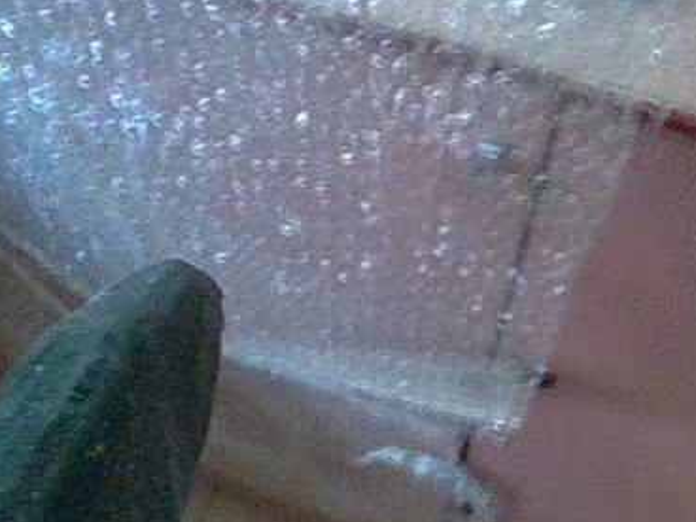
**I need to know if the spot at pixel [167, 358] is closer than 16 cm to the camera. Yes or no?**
Yes.

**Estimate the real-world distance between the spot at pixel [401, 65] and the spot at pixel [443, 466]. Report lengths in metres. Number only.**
0.381

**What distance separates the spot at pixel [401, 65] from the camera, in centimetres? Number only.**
23.3

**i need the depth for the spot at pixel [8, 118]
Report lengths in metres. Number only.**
0.360

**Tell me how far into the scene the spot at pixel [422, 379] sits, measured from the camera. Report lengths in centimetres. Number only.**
37.5

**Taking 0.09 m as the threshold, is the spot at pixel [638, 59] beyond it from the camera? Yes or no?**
Yes.

